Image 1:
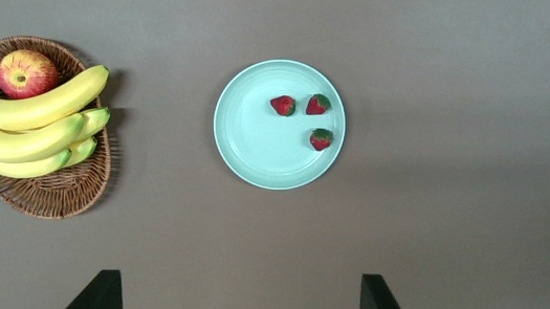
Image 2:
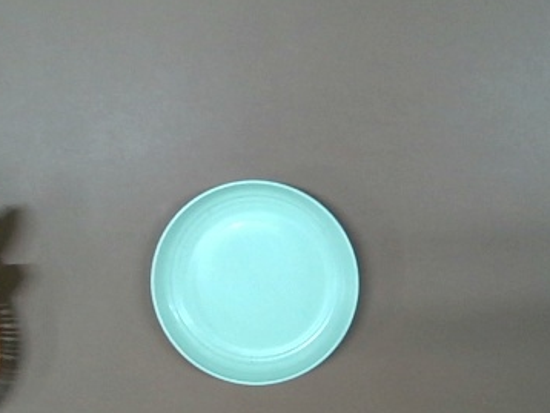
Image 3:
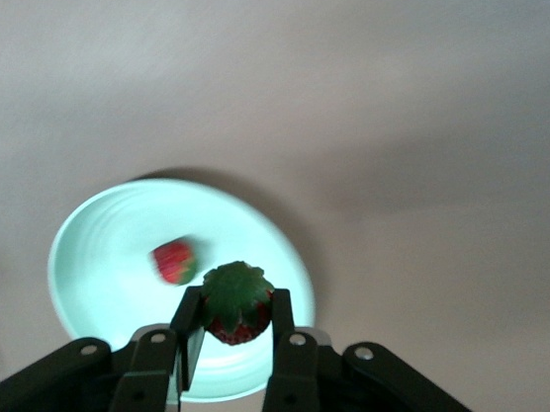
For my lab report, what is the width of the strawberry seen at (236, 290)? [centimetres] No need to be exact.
3 cm
